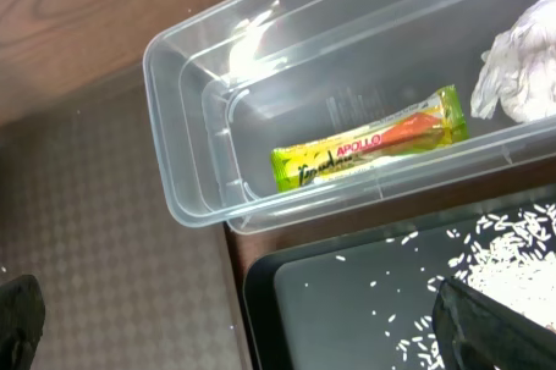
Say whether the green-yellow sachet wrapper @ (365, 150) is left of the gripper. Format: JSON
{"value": false}
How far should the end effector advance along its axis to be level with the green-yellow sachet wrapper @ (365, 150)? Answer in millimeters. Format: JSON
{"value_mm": 192}
